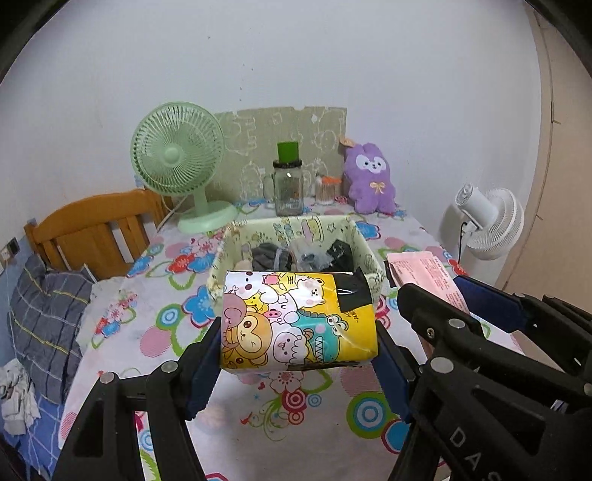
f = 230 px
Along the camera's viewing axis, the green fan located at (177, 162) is 413 millimetres out.
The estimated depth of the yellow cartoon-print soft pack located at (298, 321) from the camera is 98 millimetres.
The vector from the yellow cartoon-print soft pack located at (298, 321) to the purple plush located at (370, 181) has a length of 558 millimetres.
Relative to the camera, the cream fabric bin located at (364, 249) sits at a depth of 288 millimetres.
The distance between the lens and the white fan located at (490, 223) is 594 millimetres.
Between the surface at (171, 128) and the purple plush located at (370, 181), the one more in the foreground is the surface at (171, 128).
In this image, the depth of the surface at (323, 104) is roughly 587 millimetres.
